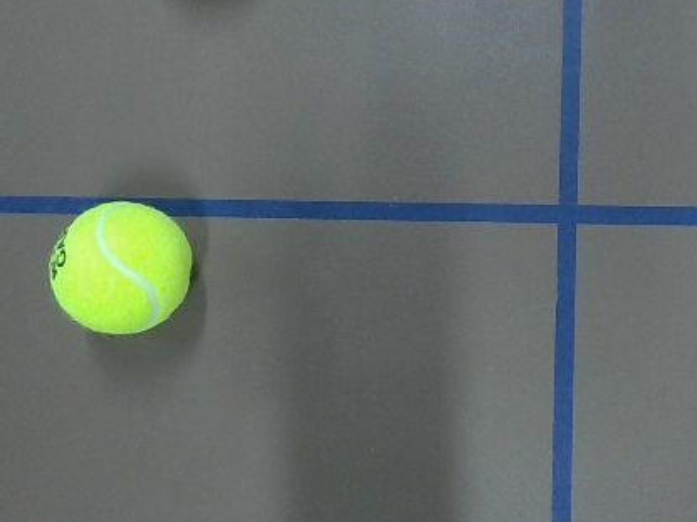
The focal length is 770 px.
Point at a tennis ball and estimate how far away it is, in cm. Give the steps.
Position in the image: (120, 262)
Opposite edges: (120, 202), (120, 333)
Size in pixels = 333 - 202 = 131 px
Real size ≈ 6.5 cm
Distance from the camera = focal length × real size / size in pixels = 770 × 6.5 / 131 = 38.2 cm
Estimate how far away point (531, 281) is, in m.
0.414
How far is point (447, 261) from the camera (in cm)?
41.9
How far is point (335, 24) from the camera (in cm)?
43.5
